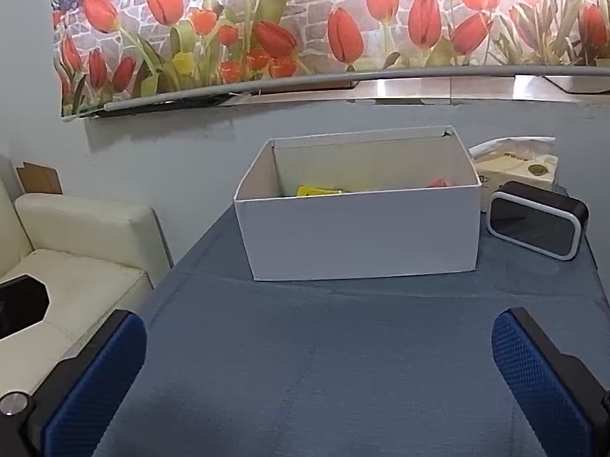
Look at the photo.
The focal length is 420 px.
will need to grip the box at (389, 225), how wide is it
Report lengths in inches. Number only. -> 11.0
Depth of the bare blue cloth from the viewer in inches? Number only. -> 12.9
